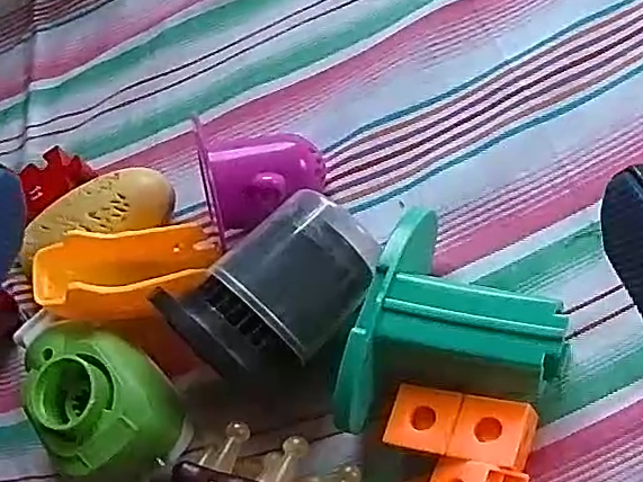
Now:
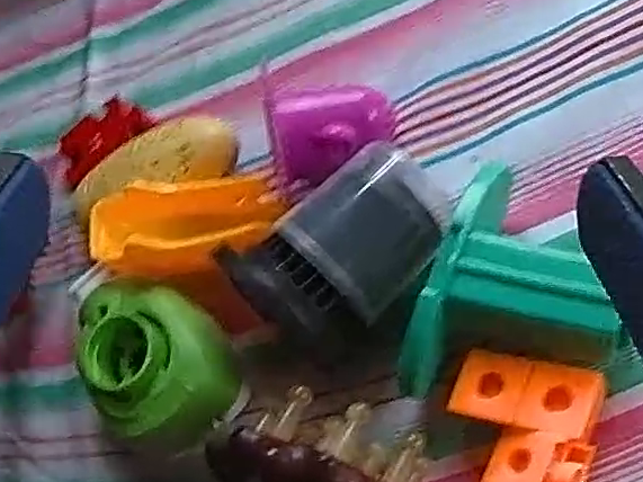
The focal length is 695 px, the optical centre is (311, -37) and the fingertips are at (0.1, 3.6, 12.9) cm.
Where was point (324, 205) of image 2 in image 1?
[255, 251]
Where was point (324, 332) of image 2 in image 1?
[260, 371]
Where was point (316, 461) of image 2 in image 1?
out of view
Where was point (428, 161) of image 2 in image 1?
[355, 207]
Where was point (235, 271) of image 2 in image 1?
[173, 315]
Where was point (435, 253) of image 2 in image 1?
[363, 295]
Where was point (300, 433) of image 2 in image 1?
[240, 467]
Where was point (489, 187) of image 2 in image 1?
[414, 231]
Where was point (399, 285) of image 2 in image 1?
[330, 326]
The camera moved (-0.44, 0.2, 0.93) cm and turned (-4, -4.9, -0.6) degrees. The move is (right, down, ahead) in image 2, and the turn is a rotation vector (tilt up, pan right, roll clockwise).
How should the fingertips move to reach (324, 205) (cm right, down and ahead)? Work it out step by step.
Same point in image 1: (255, 251)
Lens distortion: too large to triangulate
Depth ≈ 19.5 cm
Right of the camera ≈ 0.4 cm
Down from the camera ≈ 7.1 cm
From the fingertips = (right, down, depth) − fingertips = (0.4, 7.1, 19.5) − (0.1, 3.6, 12.9) = (0.3, 3.5, 6.6) cm
If I closed now, would that point be between the fingertips? no
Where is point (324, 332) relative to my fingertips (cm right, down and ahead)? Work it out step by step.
Same point in image 1: (260, 371)
Lens distortion: too large to triangulate
Depth ≈ 17.0 cm
Right of the camera ≈ 0.4 cm
Down from the camera ≈ 10.0 cm
From the fingertips = (right, down, depth) − fingertips = (0.4, 10.0, 17.0) − (0.1, 3.6, 12.9) = (0.3, 6.4, 4.1) cm
If I closed now, would that point be between the fingertips? no
